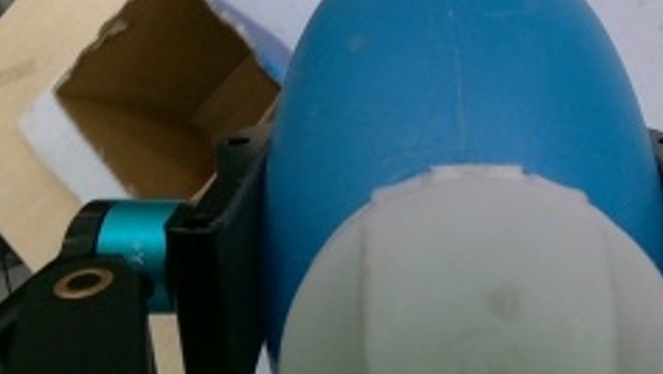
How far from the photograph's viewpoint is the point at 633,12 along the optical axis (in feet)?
1.349

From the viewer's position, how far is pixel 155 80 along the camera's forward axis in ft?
1.362

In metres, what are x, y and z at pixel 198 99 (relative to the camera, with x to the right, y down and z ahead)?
(-0.102, -0.068, 0.481)

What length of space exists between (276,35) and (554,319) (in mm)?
450

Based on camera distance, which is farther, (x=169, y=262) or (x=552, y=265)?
(x=169, y=262)

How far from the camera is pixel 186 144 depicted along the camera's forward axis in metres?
0.447

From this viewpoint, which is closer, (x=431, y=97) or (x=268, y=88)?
(x=431, y=97)

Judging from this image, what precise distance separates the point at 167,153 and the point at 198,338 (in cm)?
33.6

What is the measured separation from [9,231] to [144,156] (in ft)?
0.875

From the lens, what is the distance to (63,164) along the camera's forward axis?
1.770 feet

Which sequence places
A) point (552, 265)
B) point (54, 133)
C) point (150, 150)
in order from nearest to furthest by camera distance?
point (552, 265) → point (150, 150) → point (54, 133)

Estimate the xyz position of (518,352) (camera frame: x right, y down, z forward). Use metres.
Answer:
(0.017, 0.015, 0.054)

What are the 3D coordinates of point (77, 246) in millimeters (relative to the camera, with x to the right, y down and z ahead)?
(-33, 8, 85)

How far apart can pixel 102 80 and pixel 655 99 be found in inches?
14.41

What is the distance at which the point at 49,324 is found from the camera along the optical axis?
0.220 ft

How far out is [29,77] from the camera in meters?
0.560

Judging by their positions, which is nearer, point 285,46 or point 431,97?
point 431,97

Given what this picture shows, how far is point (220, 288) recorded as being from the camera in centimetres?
8.0

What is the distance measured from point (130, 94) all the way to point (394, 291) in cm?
37.7

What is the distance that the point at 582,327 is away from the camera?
0.054 meters

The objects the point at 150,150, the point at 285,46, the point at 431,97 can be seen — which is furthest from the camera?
the point at 285,46

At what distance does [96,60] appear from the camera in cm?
34.8

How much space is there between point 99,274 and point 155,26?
31.6 cm
